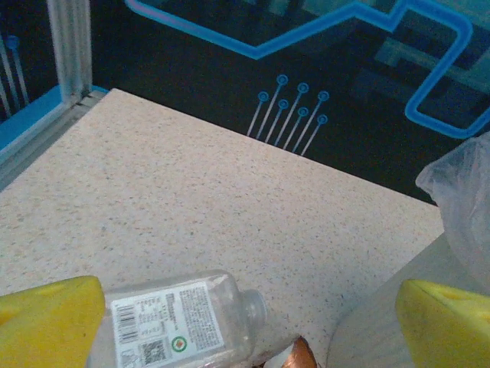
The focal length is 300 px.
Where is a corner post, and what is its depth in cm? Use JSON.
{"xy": [73, 46], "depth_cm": 47.6}
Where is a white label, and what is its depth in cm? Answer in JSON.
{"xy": [179, 326], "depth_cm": 25.3}
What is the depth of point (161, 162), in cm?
44.6
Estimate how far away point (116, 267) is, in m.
0.321
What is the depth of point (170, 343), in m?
0.242
